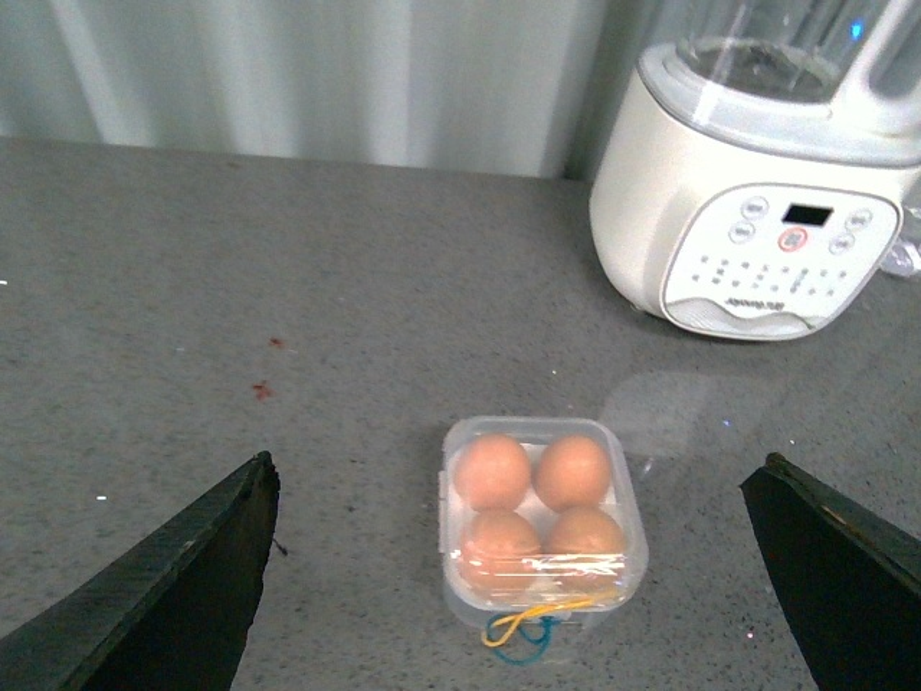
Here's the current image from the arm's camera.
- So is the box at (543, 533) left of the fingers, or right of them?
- right
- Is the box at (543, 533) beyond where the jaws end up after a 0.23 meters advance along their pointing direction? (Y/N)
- N
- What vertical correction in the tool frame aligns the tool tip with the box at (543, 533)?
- down by 0.147 meters
